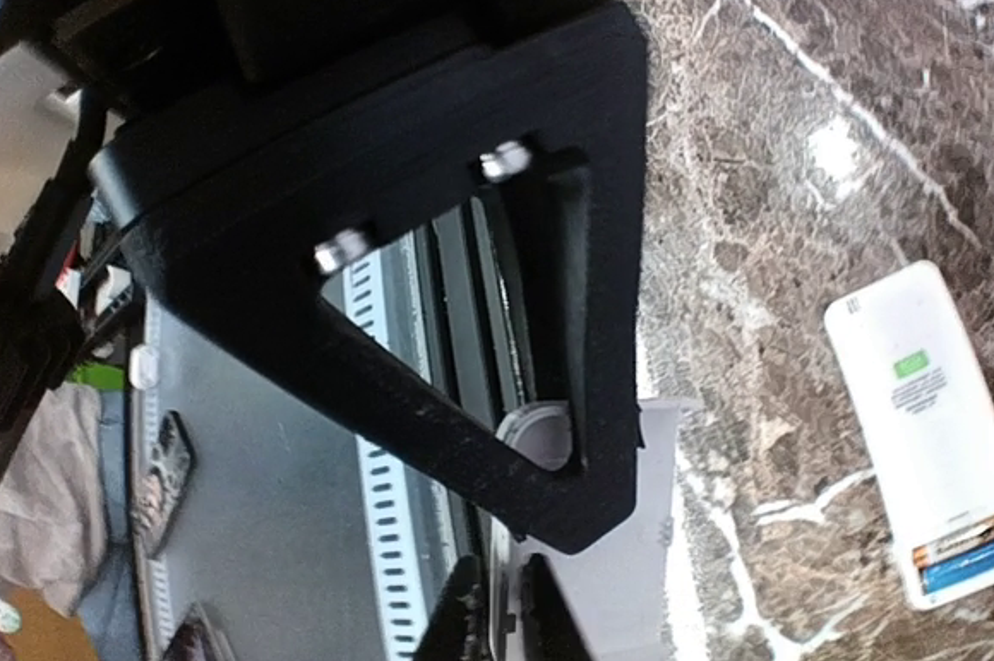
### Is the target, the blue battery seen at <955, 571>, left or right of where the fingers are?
The blue battery seen at <955, 571> lies to the gripper's right.

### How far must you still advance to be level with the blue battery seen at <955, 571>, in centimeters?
The blue battery seen at <955, 571> lies ahead of the gripper tips, along the gripper axis, by 3.6 centimeters.

